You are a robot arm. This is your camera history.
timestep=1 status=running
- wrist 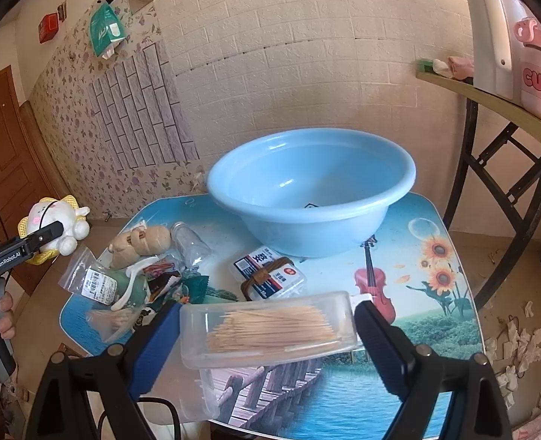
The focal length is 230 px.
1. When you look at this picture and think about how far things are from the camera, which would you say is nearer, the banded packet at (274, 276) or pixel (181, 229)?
The banded packet at (274, 276).
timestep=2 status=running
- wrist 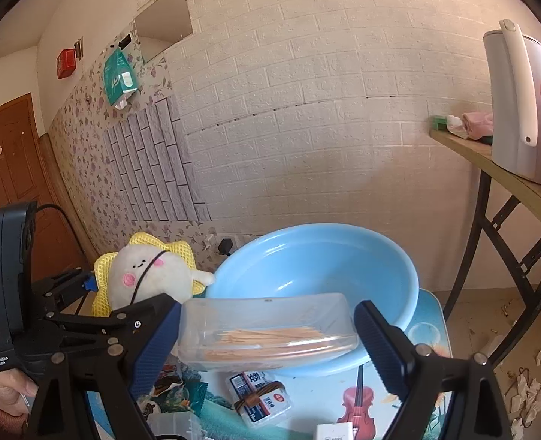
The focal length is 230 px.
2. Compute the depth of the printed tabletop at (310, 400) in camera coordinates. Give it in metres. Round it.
Approximately 0.19 m.
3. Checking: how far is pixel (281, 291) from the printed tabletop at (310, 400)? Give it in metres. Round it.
Approximately 0.19 m.
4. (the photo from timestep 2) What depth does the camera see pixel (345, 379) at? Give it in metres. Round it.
Approximately 0.21 m.
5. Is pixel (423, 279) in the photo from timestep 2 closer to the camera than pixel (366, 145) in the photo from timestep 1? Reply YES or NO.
NO.
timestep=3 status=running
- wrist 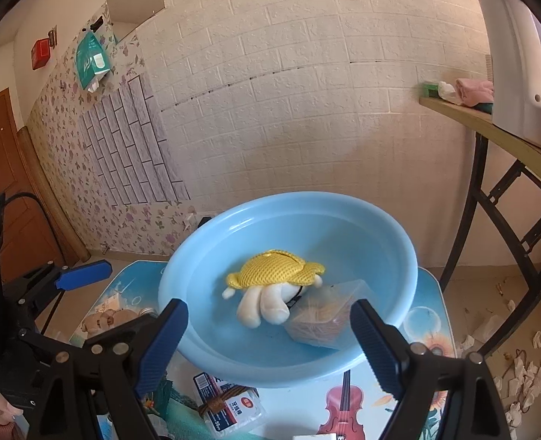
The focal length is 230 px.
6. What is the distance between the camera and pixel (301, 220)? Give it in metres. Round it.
Approximately 0.32 m.
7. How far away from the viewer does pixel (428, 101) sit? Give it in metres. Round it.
Approximately 0.43 m.
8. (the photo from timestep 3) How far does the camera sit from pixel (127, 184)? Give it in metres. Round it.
Approximately 1.02 m.
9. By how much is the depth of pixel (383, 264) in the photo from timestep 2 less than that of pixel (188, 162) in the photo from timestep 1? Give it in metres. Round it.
0.73 m.
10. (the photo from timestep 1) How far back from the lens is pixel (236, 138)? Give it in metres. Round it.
Approximately 0.87 m.
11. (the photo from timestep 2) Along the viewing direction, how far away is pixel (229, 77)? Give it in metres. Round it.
Approximately 0.68 m.
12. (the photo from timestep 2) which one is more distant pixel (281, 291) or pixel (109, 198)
Pixel (109, 198).
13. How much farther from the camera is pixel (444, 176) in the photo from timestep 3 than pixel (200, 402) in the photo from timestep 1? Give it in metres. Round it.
0.45 m.
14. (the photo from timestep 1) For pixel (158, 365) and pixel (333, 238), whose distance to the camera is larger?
Pixel (333, 238).
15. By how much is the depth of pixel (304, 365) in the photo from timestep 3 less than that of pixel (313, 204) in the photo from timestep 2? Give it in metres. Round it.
0.69 m.
